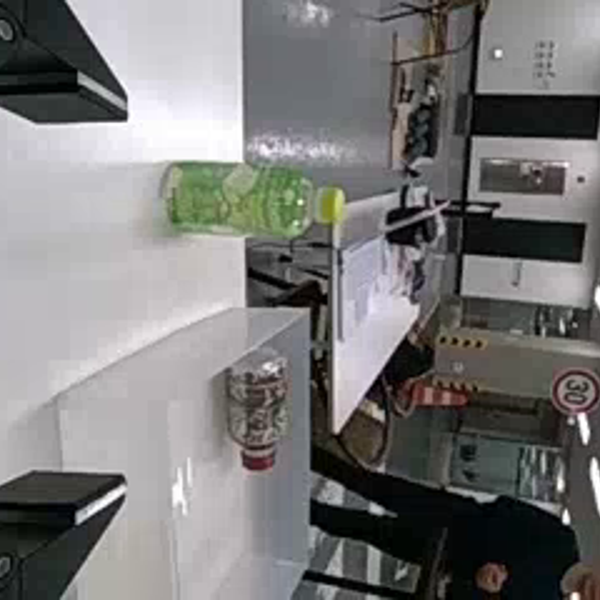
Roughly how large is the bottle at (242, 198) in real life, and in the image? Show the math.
Actual span ≈ 15.6 cm
Opposite edges: (163, 195), (343, 204)
Span in pixels = √((343 - 163)² + (204 - 195)²) = 180 px
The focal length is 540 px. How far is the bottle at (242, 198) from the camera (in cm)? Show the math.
Depth = focal length × actual span / span in pixels = 540 × 15.6 / 180 = 46.8 cm
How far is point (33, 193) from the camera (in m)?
0.335
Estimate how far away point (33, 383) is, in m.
0.349
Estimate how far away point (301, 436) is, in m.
0.634
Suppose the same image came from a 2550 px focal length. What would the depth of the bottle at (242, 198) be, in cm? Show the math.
Depth = focal length × actual span / span in pixels = 2550 × 15.6 / 180 = 221.0 cm
